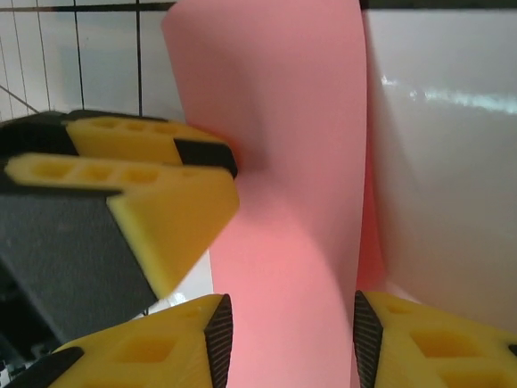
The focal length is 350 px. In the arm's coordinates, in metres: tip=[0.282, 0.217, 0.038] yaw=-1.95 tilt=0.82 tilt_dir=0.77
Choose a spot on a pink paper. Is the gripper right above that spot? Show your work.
Pink paper: pixel (266, 39)
Where the gripper would land: (353, 277)
Gap right in the picture ≈ -0.034 m
Gap up in the picture ≈ 0.078 m
Picture right, in the arm's axes = (cos(yaw), sin(yaw)) = (cos(-1.95), sin(-1.95)) = (-0.370, -0.929)
Picture up, in the arm's axes = (-sin(yaw), cos(yaw)) = (0.929, -0.370)
Move = gap right * picture right + gap up * picture up = -0.034 * (-0.370, -0.929) + 0.078 * (0.929, -0.370) = (0.085, 0.003) m
Goal = tip + move = (0.282, 0.217) + (0.085, 0.003) = (0.367, 0.220) m
Distance to move = sqrt(0.085^2 + 0.003^2) = 0.085 m
Lined up (within 0.02 m)? 0.085 >= 0.02, so no
